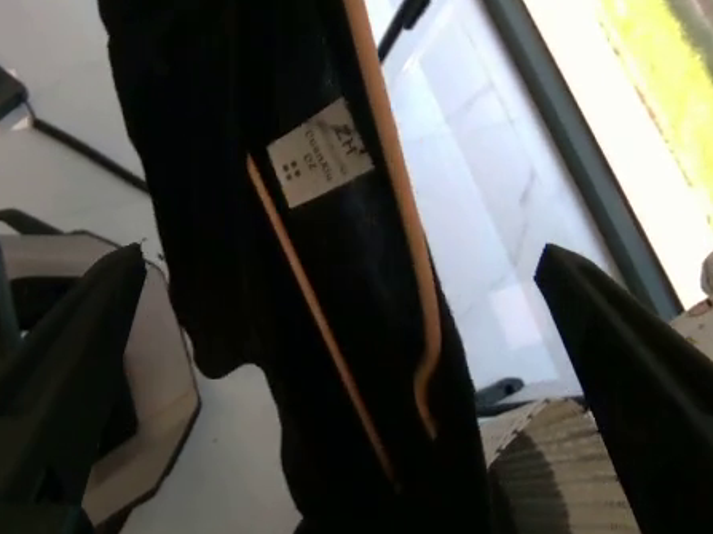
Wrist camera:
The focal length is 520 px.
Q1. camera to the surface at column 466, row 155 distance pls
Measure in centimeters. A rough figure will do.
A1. 119cm or so.

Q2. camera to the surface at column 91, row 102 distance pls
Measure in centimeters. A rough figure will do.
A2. 97cm or so.

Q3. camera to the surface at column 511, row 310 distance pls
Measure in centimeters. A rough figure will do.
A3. 110cm or so.

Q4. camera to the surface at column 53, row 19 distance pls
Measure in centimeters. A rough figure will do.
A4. 99cm or so.

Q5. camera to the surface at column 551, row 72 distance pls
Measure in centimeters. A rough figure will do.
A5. 126cm or so.

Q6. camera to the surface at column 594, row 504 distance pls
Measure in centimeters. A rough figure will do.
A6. 78cm or so.

